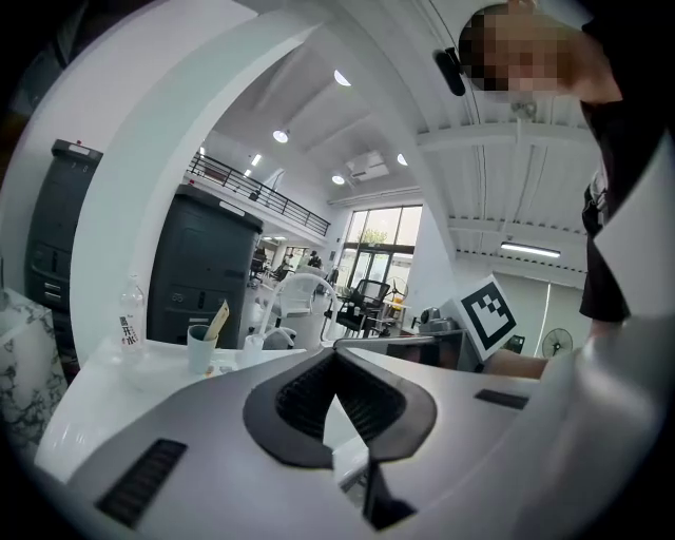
Compute the norm of the vector from the cup seen at (200, 350) to point (341, 162). Measure in m. Digits only. Answer: 6.40
In this photo, does point (380, 271) lie less than 4 m from the point the shot was taken from? Answer: no
So which is further, point (270, 235) or the cup seen at (200, 350)? Answer: point (270, 235)
Which is the more distant of point (320, 185) and point (341, 162)? Answer: point (320, 185)
